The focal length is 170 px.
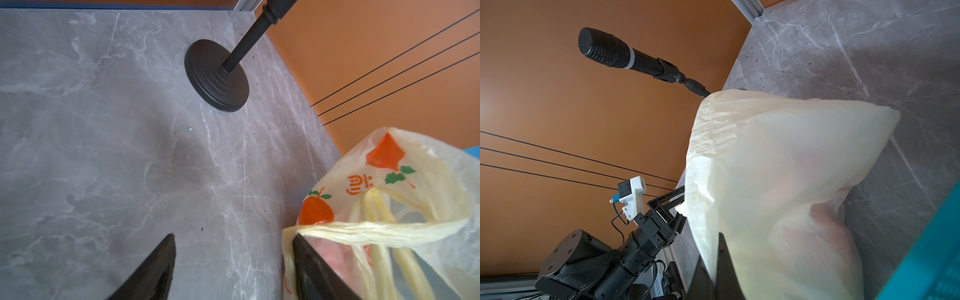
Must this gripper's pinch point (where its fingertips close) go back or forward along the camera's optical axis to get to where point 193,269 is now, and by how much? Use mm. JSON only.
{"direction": "forward", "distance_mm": 64}

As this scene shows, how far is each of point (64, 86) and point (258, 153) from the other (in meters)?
0.233

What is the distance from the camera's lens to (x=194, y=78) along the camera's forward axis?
22.9 cm

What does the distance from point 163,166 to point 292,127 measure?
29.9 centimetres

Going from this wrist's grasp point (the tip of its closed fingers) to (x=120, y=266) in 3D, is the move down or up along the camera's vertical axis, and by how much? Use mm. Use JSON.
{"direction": "down", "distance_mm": 35}

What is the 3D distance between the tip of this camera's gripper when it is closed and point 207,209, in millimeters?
99

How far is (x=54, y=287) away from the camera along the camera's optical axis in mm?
106

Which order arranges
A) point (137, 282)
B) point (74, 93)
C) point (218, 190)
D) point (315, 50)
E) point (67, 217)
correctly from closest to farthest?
point (137, 282) → point (67, 217) → point (74, 93) → point (218, 190) → point (315, 50)

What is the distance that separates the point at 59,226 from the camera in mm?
115

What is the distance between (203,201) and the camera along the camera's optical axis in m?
0.187

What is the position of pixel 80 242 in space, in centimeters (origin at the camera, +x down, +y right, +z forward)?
(6.3, -11.0, 11.9)

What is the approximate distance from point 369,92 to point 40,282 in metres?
0.641

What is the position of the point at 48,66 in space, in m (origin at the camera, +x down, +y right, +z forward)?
(-0.064, -0.157, 0.140)

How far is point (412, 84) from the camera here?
41.0 cm

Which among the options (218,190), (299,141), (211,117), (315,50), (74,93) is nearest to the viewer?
(74,93)

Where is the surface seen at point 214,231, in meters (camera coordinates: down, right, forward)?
(0.087, -0.022, 0.185)

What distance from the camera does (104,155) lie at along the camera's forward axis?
0.145m

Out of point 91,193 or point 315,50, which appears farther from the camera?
point 315,50

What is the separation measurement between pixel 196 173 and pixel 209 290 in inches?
4.27

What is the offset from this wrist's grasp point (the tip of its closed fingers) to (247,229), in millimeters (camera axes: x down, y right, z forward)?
(47, 15, 117)

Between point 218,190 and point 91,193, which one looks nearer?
point 91,193

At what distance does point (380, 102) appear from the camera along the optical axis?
18.01 inches

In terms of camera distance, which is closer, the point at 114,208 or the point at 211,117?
the point at 114,208

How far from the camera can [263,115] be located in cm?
32.7

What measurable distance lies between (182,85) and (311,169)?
1.015ft

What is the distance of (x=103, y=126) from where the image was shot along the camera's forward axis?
15.1cm

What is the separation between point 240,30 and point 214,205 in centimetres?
36.7
